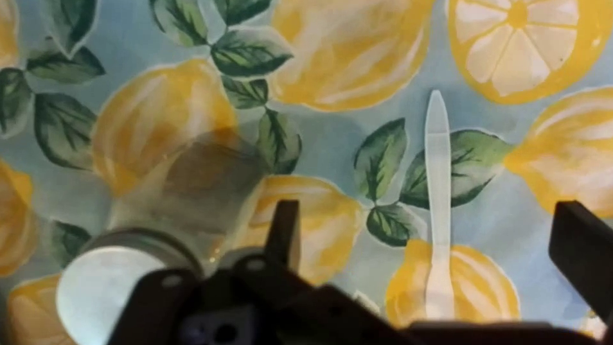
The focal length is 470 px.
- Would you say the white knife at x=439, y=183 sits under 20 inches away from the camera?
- Yes.
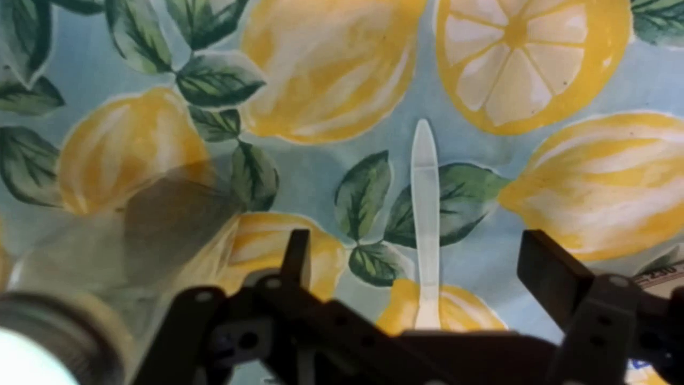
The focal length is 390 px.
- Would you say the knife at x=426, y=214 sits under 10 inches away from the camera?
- Yes.
